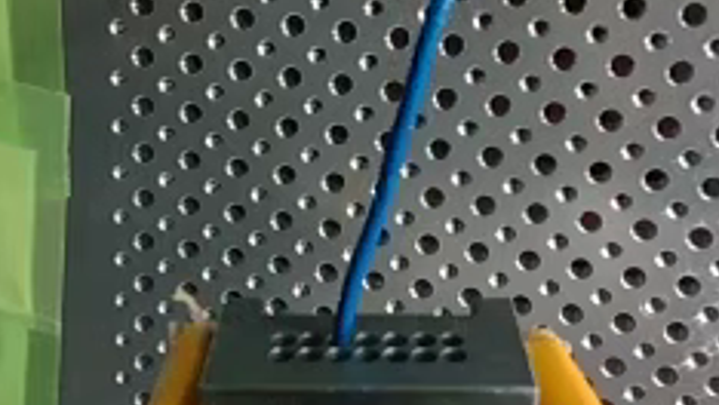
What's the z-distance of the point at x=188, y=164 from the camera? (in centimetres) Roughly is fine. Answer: 38
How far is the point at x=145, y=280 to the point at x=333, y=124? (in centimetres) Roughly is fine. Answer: 11
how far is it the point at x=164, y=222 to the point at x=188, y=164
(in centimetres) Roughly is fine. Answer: 3
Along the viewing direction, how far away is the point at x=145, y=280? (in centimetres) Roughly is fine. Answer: 40
